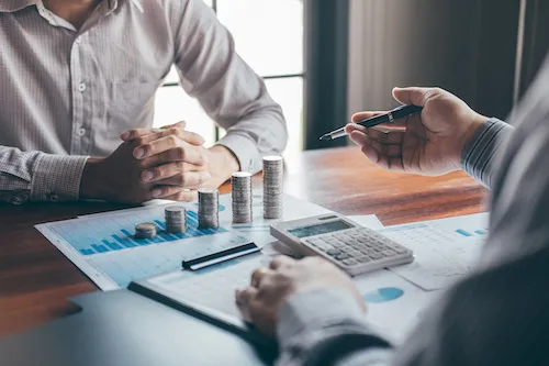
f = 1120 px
Operator: will need to grip the black pen at (377,120), how wide is it
Robot: 1.0 cm
Operator: From where the camera stands, is the black pen at (377,120) or the white paper at (440,248) closer?
Robot: the white paper
Operator: What's the overall length of the black pen at (377,120)?
Robot: 13.1 cm
Operator: Looking at this photo, what's the depth of the financial document at (161,251)?
Robot: 119.1 cm
Operator: how long the financial document at (161,251) in real life
Robot: 29.3 cm
